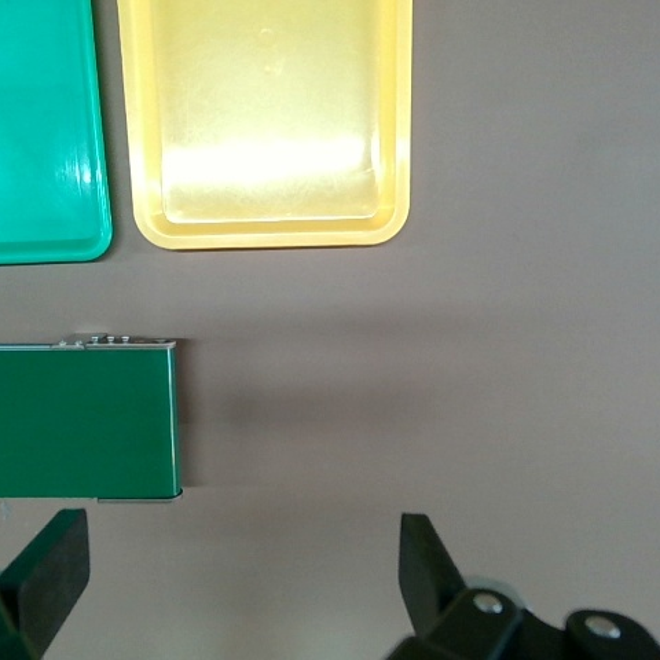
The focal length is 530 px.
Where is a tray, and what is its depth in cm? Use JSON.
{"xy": [270, 106], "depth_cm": 51.5}
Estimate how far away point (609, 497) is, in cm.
58.9
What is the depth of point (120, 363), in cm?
49.6
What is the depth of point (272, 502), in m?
0.593
